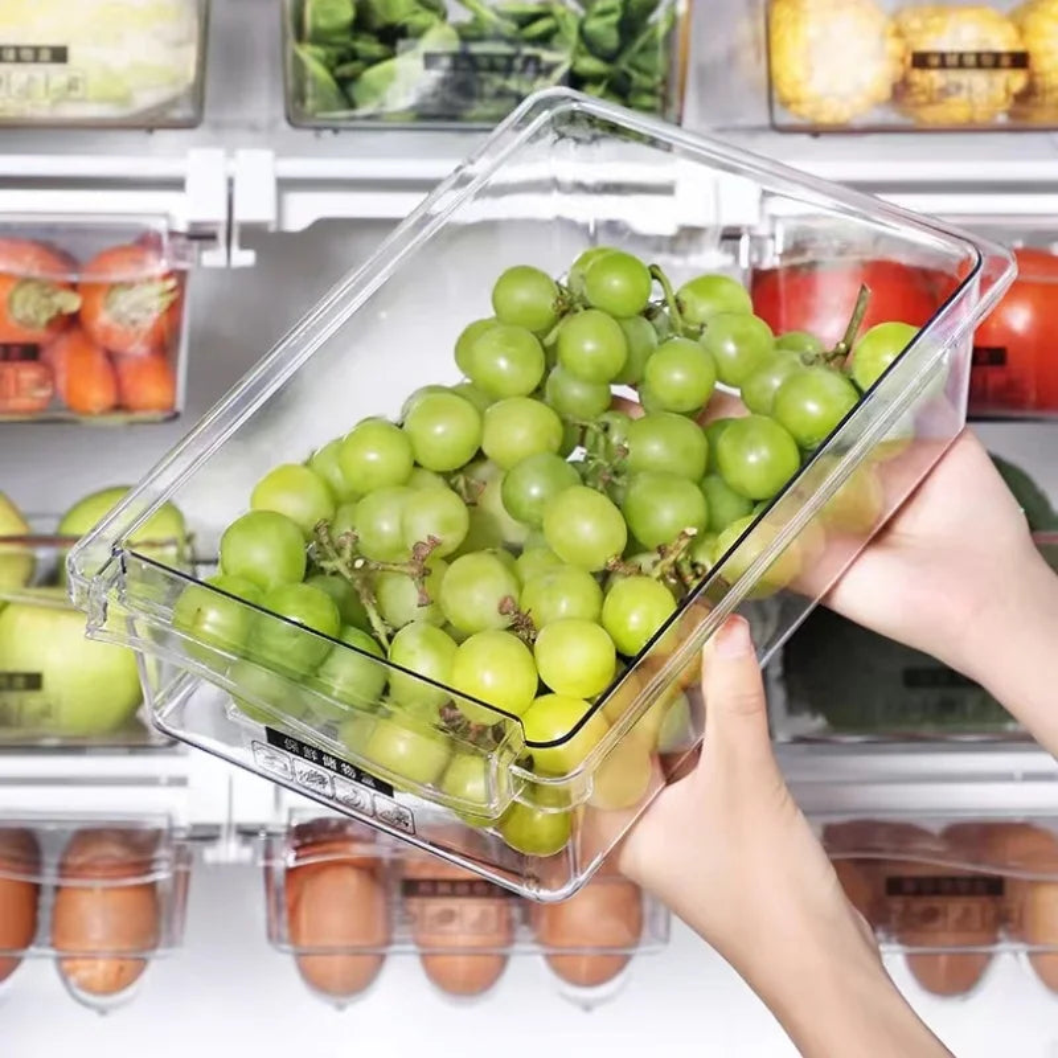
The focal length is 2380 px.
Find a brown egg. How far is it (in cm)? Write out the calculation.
Position in the image: (105, 909)
Edge pixels: (97, 995), (114, 829)
Span in the image = sqrt((114 - 97)^2 + (995 - 829)^2) = 167 px
Physical span: about 5.7 cm
Distance = focal length * physical span / span in the image = 2380 * 5.7 / 167 = 81.2 cm
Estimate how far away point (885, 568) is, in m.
0.720
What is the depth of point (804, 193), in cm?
69.4
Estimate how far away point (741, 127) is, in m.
0.793
